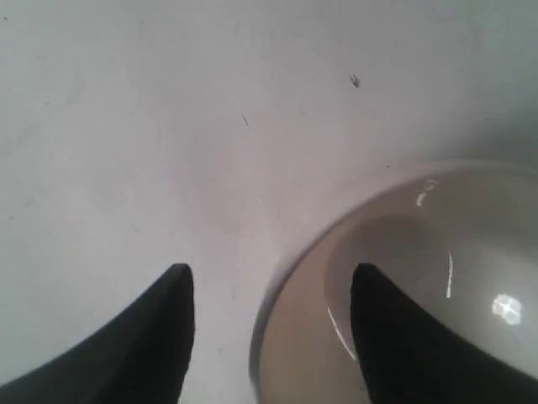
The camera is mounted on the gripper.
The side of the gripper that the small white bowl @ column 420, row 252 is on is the right.
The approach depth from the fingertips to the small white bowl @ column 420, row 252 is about 4.0 cm.
